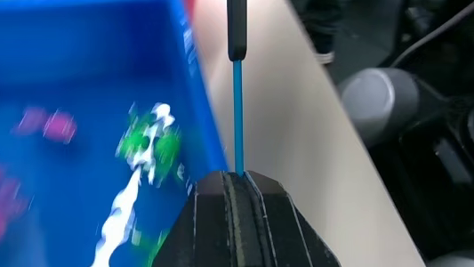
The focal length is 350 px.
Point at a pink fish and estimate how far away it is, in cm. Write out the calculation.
Location: (58, 125)
Endpoints: (22, 118), (75, 129)
Apparent size = sqrt((75 - 22)^2 + (129 - 118)^2) = 54 px
Physical size: about 3.6 cm
Depth = focal length * physical size / apparent size = 350 * 3.6 / 54 = 23.3 cm
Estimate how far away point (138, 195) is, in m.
0.210
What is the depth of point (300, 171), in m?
0.252
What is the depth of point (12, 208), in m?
0.197
